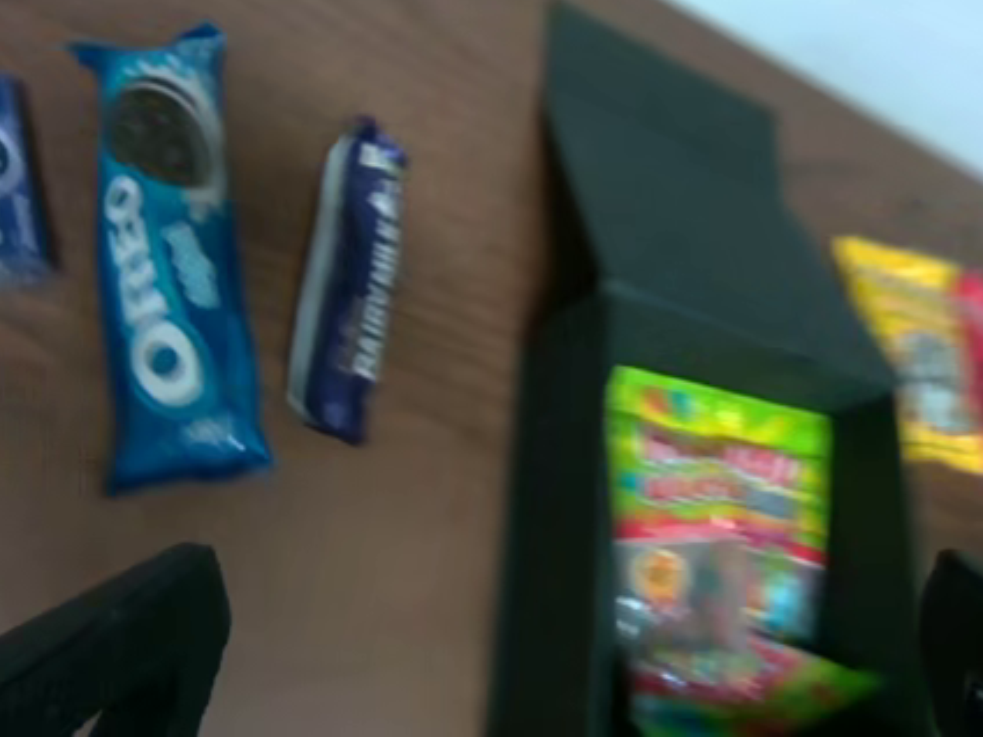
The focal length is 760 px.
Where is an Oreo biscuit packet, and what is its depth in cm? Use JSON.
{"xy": [181, 355], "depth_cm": 26.2}
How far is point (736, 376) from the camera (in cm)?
40.1
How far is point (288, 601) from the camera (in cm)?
29.1
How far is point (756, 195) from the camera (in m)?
0.50
